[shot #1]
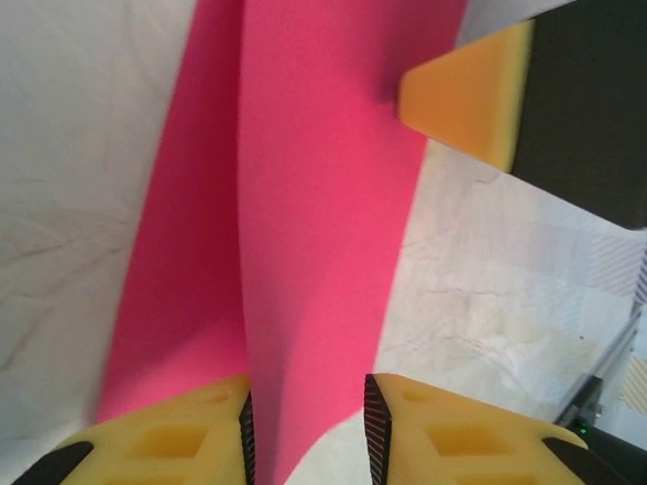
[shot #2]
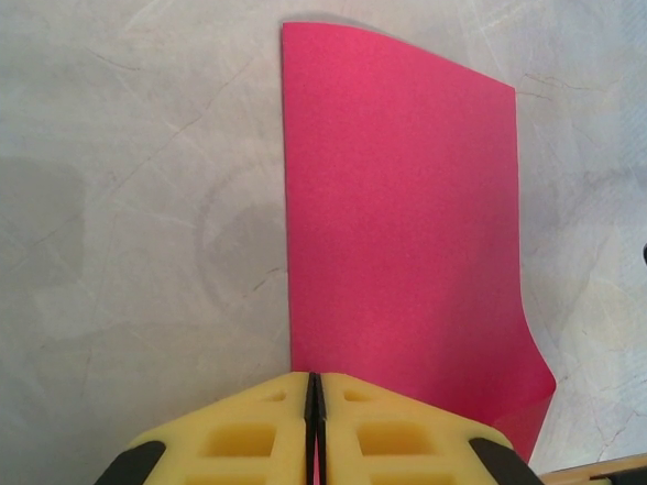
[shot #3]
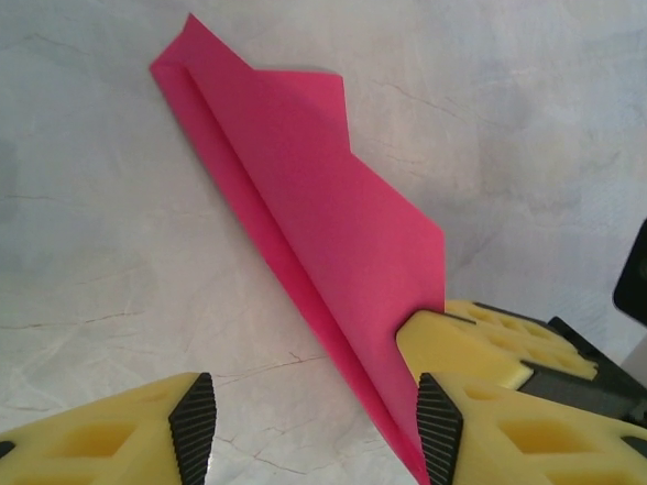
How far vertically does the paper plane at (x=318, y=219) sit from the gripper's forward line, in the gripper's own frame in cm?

up by 1.2 centimetres

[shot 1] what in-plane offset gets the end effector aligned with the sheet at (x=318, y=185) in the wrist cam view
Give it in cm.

right by 0.1 centimetres; up by 2.9 centimetres

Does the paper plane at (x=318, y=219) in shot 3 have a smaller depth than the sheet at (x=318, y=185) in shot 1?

no

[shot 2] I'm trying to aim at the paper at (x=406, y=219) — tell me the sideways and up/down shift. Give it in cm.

right by 2.4 centimetres; up by 2.5 centimetres

